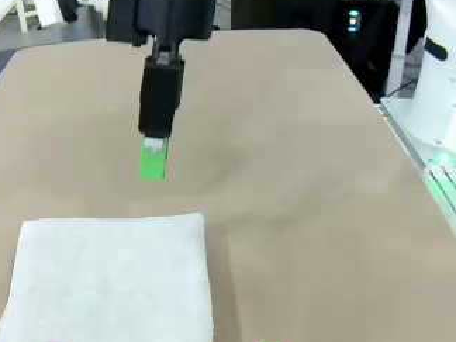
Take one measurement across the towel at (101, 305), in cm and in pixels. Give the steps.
Real span ≈ 18.2 cm
Edges: (5, 308), (210, 302)
Apparent span = sqrt((210 - 5)^2 + (308 - 302)^2) = 205 px
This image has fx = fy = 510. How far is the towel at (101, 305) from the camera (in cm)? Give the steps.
Depth = focal length * real span / apparent span = 510 * 18.2 / 205 = 45.3 cm
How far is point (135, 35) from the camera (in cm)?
40.4
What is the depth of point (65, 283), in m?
0.461
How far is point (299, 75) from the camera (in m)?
0.754
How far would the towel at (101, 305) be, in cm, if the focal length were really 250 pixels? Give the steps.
Depth = focal length * real span / apparent span = 250 * 18.2 / 205 = 22.2 cm
